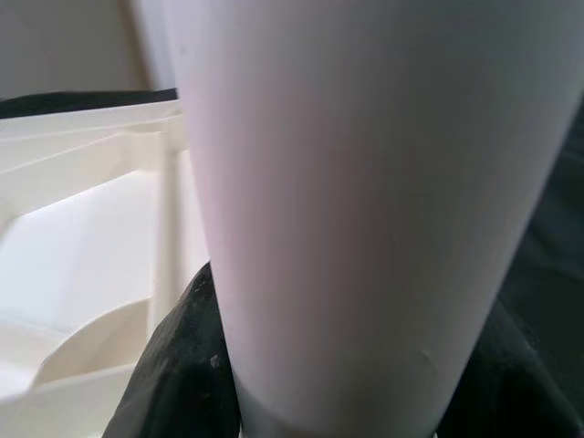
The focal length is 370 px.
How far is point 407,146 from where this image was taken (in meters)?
0.041

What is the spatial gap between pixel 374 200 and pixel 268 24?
0.023 metres

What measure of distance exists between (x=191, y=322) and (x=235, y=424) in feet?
0.064

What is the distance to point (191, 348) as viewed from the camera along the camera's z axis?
0.058 meters

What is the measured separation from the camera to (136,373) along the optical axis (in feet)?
0.191

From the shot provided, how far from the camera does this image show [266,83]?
0.132 ft

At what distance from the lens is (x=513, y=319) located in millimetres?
62

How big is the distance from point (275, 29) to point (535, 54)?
27 mm

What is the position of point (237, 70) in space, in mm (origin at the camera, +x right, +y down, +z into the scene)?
(-6, -16, 41)

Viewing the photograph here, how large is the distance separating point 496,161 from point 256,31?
31 mm

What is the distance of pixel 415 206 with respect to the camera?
0.045 metres

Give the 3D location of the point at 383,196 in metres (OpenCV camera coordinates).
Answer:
(0.011, -0.002, 0.044)

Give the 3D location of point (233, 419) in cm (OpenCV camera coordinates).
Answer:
(-1.0, 3.4, 6.2)

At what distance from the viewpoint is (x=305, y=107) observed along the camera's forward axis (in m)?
0.040

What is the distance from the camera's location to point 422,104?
0.039 m

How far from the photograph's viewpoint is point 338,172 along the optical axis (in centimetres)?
4.3

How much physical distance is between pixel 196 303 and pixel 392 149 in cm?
4.2
